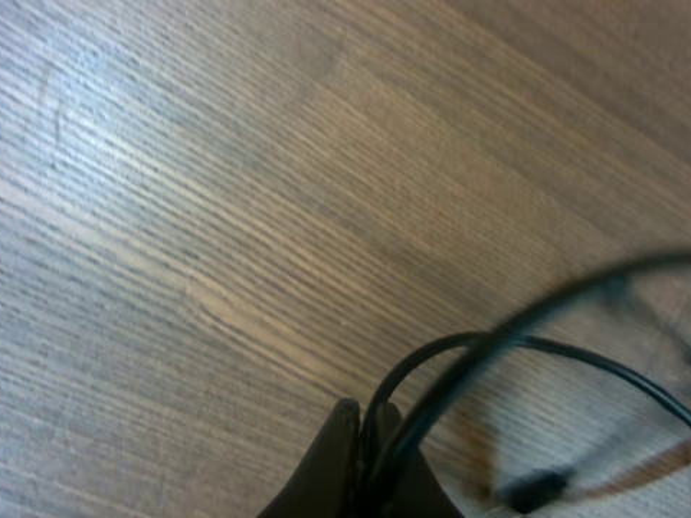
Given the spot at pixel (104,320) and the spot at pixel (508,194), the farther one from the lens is the spot at pixel (508,194).
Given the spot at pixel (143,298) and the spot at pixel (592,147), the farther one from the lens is the spot at pixel (592,147).
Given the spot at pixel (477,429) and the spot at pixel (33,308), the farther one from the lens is the spot at pixel (477,429).
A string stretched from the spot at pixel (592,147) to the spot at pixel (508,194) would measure 1.6 inches.
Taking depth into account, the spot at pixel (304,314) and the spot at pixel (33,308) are 3.0 inches apart.
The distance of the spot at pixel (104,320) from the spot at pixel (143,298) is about 0.5 inches.
